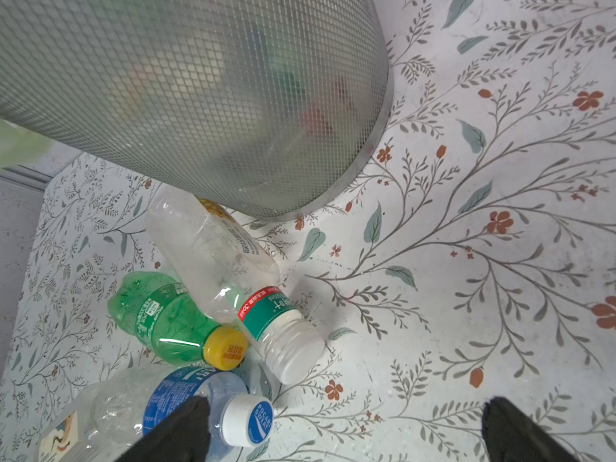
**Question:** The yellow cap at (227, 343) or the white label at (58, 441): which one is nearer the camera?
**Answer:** The yellow cap sits closer.

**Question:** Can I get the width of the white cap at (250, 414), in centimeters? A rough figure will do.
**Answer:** I'd put it at 3 centimeters.

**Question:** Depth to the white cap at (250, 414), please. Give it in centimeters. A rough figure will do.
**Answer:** The depth is 20 centimeters.

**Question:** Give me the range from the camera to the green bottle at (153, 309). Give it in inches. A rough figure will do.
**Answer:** Roughly 10 inches from the viewpoint.

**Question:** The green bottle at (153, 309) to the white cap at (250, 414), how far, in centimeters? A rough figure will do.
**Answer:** Best guess: 13 centimeters.

